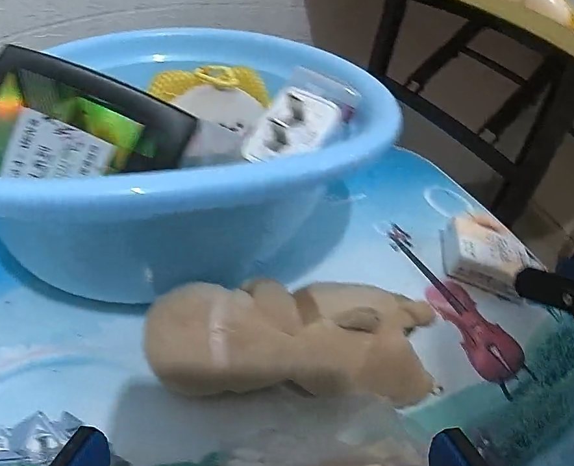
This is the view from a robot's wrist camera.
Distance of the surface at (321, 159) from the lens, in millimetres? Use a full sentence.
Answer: By my estimate, the surface at (321, 159) is 127 mm from the camera.
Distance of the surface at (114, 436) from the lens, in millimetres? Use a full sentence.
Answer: By my estimate, the surface at (114, 436) is 133 mm from the camera.
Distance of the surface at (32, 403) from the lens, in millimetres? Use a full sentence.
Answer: By my estimate, the surface at (32, 403) is 135 mm from the camera.
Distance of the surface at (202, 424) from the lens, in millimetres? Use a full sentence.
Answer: By my estimate, the surface at (202, 424) is 144 mm from the camera.
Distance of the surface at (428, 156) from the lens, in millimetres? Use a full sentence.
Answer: By my estimate, the surface at (428, 156) is 1196 mm from the camera.
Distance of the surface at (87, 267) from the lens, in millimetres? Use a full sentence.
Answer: By my estimate, the surface at (87, 267) is 150 mm from the camera.
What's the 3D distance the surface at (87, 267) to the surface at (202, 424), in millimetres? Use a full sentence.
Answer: The estimated distance from the surface at (202, 424) to the surface at (87, 267) is 81 mm.
